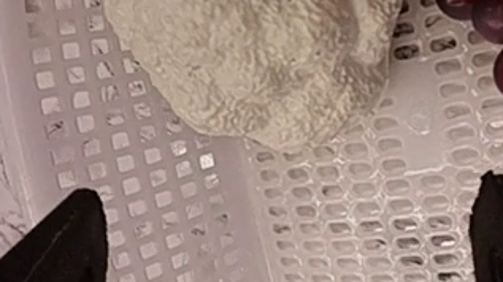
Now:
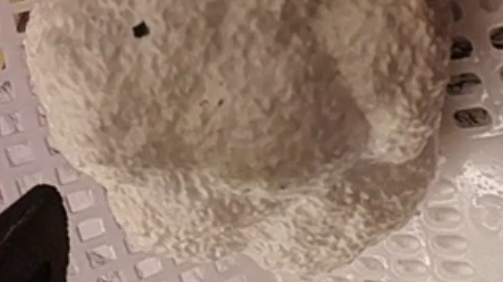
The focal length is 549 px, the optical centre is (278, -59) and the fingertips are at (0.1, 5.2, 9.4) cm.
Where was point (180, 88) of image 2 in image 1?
out of view
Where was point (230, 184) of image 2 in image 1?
[285, 54]
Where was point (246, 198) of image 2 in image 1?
[288, 69]
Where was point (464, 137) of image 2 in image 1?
[401, 65]
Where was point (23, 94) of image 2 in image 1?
[81, 29]
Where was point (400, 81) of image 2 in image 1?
[379, 2]
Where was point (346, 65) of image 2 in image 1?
out of view
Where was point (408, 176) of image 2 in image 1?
[372, 75]
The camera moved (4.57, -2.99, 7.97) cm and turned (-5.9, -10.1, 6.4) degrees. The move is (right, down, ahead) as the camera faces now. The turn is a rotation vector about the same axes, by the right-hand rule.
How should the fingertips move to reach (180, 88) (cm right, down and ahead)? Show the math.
In image 1: out of view, so can't triangulate
Estimated depth ≈ 9.7 cm
Right of the camera = (x - centre x) · depth / focal length = (180 - 278) · 9.7 / 549 = -1.7 cm
Down from the camera = (y - centre y) · depth / focal length = (88 - (-59)) · 9.7 / 549 = 2.6 cm
From the fingertips = (right, down, depth) - fingertips = (-1.7, 2.6, 9.7) - (0.1, 5.2, 9.4) = (-1.8, -2.6, 0.3) cm
Would closing now pinch that exact spot? no
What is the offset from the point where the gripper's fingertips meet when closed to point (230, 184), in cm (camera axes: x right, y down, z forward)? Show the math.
In image 1: (285, 54)
Lens distortion: too large to triangulate
Estimated depth ≈ 9.8 cm
Right of the camera ≈ -0.9 cm
Down from the camera ≈ 4.7 cm
From the fingertips = (right, down, depth) - fingertips = (-0.9, 4.7, 9.8) - (0.1, 5.2, 9.4) = (-1.0, -0.5, 0.4) cm
Would closing now pinch that exact spot? maybe
